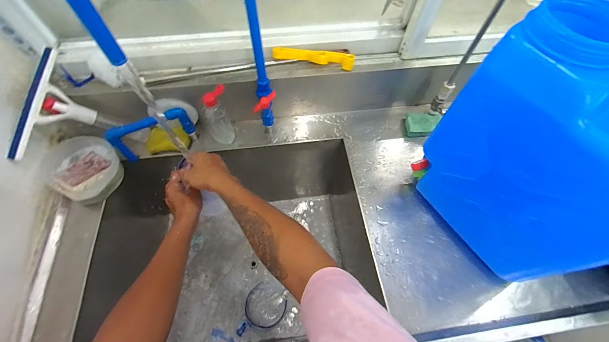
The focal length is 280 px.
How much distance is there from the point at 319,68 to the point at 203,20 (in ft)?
1.466

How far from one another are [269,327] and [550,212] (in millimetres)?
775

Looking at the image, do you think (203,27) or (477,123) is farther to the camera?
(203,27)

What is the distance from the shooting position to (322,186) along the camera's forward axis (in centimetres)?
101.9

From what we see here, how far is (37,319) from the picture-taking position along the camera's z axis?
52.7 centimetres

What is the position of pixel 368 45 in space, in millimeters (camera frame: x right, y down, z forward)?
(168, -331, 732)

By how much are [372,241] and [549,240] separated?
1.003 ft

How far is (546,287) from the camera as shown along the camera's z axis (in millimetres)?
595

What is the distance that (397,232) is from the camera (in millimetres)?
639

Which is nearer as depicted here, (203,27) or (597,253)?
(597,253)

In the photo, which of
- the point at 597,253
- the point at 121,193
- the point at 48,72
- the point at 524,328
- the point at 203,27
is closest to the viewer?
the point at 597,253

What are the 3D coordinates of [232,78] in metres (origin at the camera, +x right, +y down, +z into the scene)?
(-0.172, -0.220, 0.659)

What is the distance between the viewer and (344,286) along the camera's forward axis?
29.7cm

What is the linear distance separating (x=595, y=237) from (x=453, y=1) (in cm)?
84.7

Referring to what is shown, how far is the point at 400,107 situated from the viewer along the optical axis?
829 millimetres

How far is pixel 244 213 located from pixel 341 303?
0.205 m

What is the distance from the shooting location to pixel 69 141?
64.8cm

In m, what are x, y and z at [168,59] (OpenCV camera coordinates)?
(-0.335, -0.275, 0.683)

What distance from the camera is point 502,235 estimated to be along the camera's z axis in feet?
1.745

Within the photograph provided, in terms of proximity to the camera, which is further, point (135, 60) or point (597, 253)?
point (135, 60)

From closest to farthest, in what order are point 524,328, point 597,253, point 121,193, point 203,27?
point 597,253 < point 524,328 < point 121,193 < point 203,27

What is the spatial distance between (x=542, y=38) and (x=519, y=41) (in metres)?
0.024

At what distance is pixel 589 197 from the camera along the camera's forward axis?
0.361m
